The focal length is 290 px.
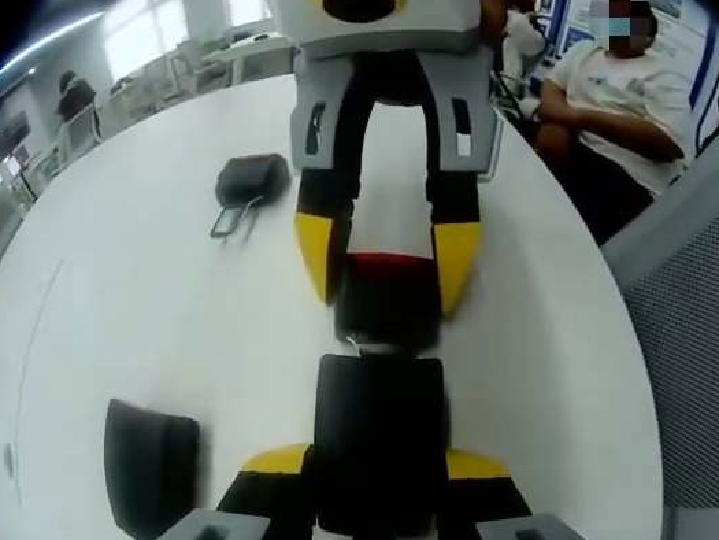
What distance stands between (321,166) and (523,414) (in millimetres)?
161

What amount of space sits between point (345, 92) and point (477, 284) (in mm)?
130

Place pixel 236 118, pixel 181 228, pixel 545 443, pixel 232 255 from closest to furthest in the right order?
pixel 545 443 < pixel 232 255 < pixel 181 228 < pixel 236 118

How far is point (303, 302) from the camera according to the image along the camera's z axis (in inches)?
6.43

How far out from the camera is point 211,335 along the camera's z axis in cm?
15.2

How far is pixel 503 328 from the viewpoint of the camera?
0.488ft

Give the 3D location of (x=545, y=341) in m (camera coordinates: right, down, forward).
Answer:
(0.110, 0.039, 0.142)

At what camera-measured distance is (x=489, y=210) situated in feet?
0.684

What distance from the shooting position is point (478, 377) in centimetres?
13.2

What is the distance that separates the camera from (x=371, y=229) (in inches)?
7.72

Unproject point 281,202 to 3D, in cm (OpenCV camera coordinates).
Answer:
(-6.1, -5.4, 21.8)

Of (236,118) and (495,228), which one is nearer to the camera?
(495,228)

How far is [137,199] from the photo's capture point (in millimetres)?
254

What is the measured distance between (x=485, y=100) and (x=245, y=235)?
0.567ft

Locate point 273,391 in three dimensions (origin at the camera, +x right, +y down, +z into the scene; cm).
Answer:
(-4.4, 6.0, 13.2)

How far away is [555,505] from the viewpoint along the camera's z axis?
3.34 inches

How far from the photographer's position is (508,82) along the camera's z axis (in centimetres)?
125.5

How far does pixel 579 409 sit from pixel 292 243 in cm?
20.8

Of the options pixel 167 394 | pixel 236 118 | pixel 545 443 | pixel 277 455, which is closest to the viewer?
pixel 277 455

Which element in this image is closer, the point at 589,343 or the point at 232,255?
the point at 589,343

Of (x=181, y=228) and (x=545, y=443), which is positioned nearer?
(x=545, y=443)

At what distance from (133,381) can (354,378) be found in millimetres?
148

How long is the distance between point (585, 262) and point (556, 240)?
0.030 m
